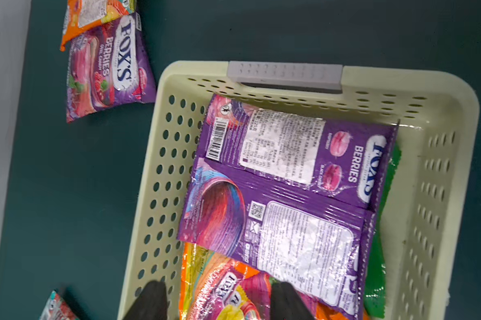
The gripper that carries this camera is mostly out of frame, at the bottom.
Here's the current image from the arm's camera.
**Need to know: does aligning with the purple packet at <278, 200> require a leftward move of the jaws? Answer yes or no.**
No

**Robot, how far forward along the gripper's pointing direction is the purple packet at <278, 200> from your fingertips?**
4.3 inches more.

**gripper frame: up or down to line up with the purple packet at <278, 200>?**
Move the gripper down.

